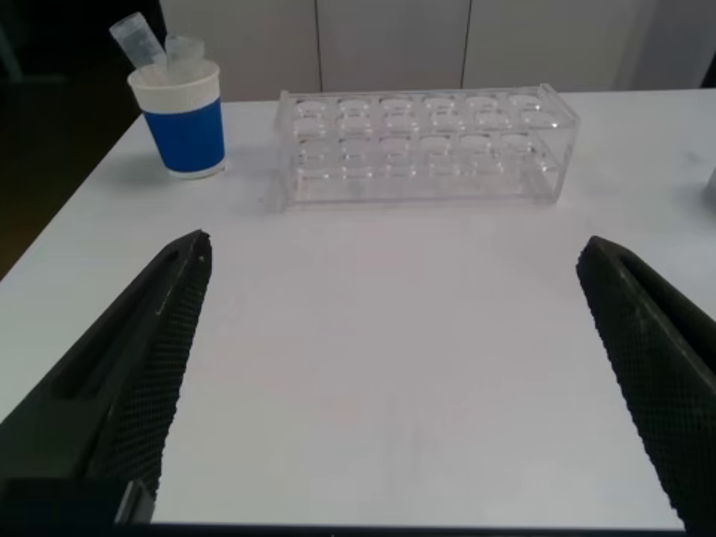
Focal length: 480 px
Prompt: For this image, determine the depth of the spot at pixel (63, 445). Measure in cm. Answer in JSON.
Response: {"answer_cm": 6.6}

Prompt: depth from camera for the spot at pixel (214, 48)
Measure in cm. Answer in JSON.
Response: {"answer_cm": 112.0}

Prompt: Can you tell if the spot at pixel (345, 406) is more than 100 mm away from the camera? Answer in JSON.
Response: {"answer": true}

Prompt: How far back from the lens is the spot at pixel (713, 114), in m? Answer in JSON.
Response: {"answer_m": 0.544}

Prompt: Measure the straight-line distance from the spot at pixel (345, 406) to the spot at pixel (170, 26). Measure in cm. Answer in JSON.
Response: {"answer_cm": 106.1}

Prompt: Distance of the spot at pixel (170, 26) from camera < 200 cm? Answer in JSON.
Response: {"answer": true}

